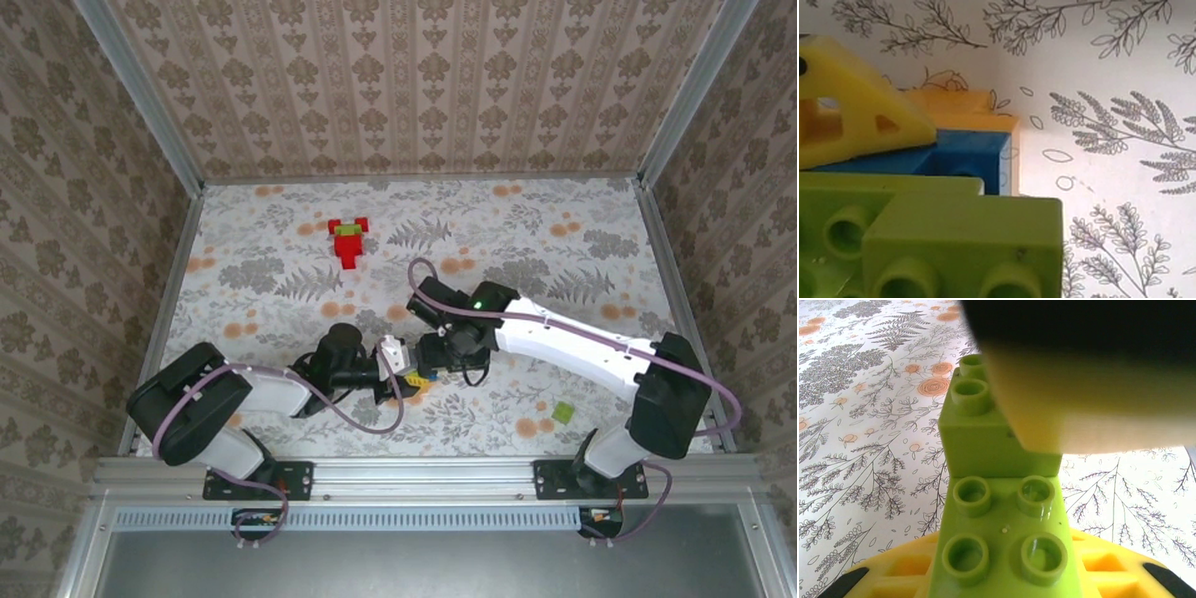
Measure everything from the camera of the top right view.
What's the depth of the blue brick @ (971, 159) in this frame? It's 4.9 inches away.
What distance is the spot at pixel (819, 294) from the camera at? Roughly 4.2 inches from the viewpoint.
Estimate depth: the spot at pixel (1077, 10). About 7.3 inches from the camera.
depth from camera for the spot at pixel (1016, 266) The spot at pixel (1016, 266) sits about 3.1 inches away.
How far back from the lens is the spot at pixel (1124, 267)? Somewhere near 8.2 inches.
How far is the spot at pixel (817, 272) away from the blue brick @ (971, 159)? Best guess: 1.6 inches.
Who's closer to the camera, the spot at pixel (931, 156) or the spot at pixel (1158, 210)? That's the spot at pixel (931, 156).
